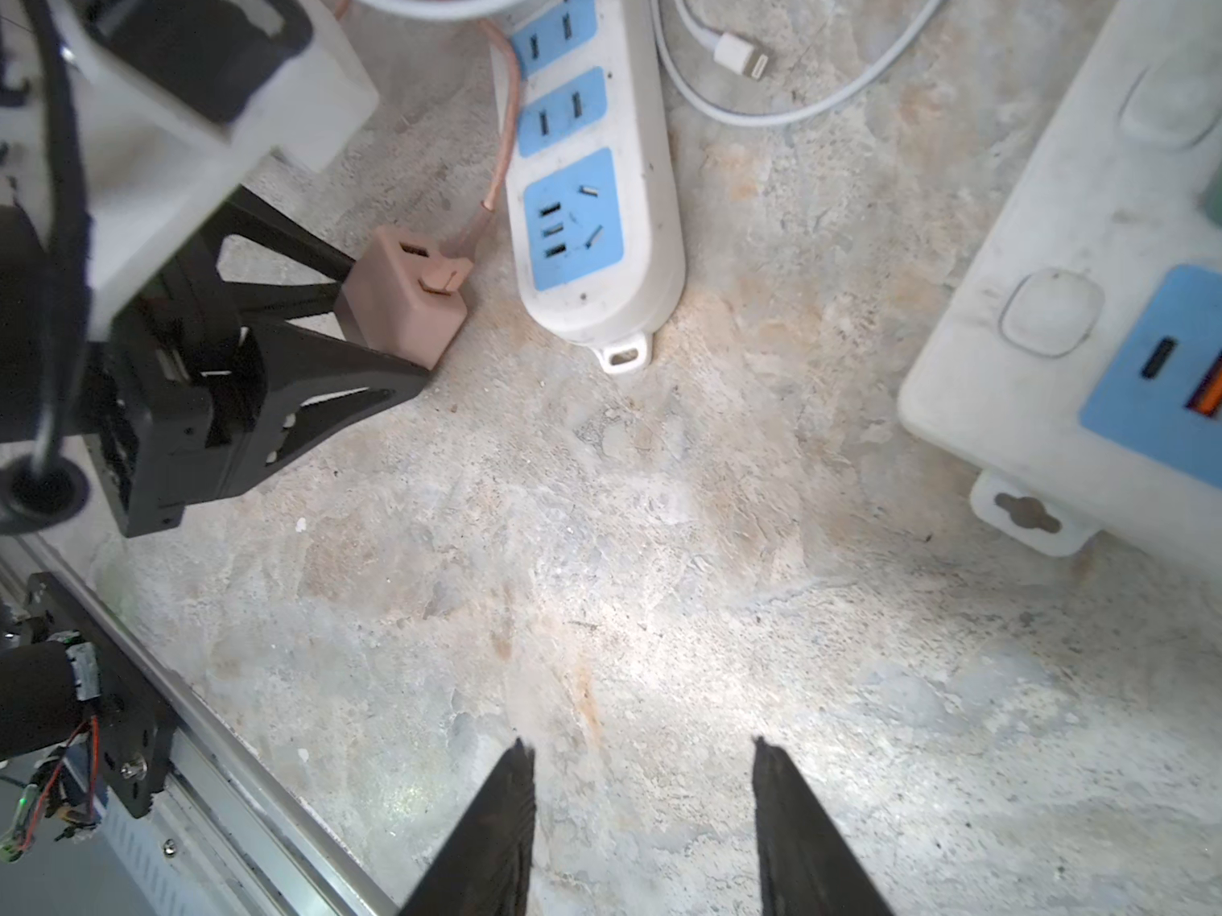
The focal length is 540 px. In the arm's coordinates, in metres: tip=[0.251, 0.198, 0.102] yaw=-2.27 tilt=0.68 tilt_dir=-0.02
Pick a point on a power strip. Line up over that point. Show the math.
Power strip: at (592, 179)
Spot straight below the gripper: (762, 647)
Error right in the picture ≈ -0.042 m
Error up in the picture ≈ 0.138 m
Picture right, in the arm's axes = (cos(yaw), sin(yaw)) = (cos(-2.27), sin(-2.27)) = (-0.644, -0.765)
Picture up, in the arm's axes = (-sin(yaw), cos(yaw)) = (0.765, -0.644)
Move = error right · picture right + error up · picture up = -0.042 · (-0.644, -0.765) + 0.138 · (0.765, -0.644) = (0.133, -0.057) m
Target = tip + move = (0.251, 0.198) + (0.133, -0.057) = (0.384, 0.141) m
Distance to move = √(0.133² + (-0.057)²) = 0.145 m
Lined up to begin with (within 0.02 m)? 0.145 ≥ 0.02, so no
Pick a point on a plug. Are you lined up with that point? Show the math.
Plug: at (398, 310)
Spot straight below the gripper: (762, 647)
Error right in the picture ≈ -0.131 m
Error up in the picture ≈ 0.113 m
Picture right, in the arm's axes = (cos(yaw), sin(yaw)) = (cos(-2.27), sin(-2.27)) = (-0.644, -0.765)
Picture up, in the arm's axes = (-sin(yaw), cos(yaw)) = (0.765, -0.644)
Move = error right · picture right + error up · picture up = -0.131 · (-0.644, -0.765) + 0.113 · (0.765, -0.644) = (0.171, 0.027) m
Target = tip + move = (0.251, 0.198) + (0.171, 0.027) = (0.422, 0.225) m
Distance to move = √(0.171² + 0.027²) = 0.173 m
Lined up (within 0.02 m)? 0.173 ≥ 0.02, so no
